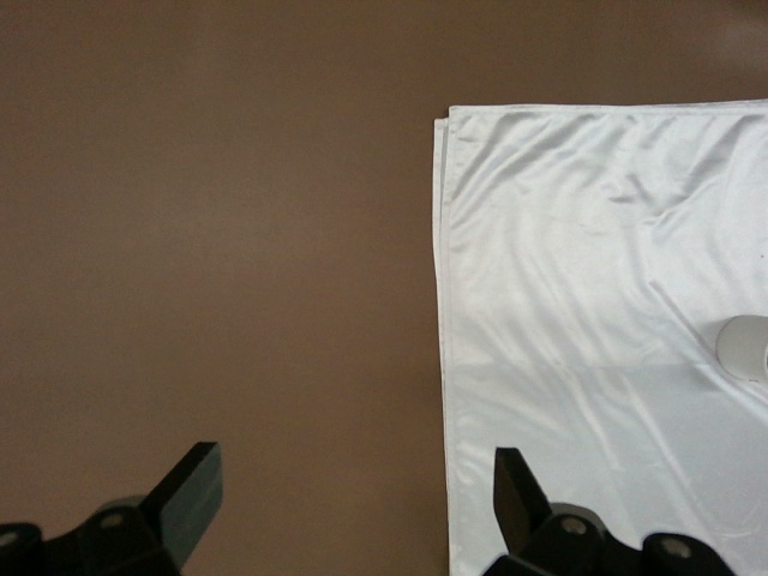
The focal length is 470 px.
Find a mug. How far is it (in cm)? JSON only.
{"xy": [747, 348], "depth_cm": 58.0}
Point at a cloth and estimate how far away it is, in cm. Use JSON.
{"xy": [576, 276], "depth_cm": 61.9}
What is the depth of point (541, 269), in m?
0.617
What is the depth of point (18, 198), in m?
0.594
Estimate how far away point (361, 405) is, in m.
0.625
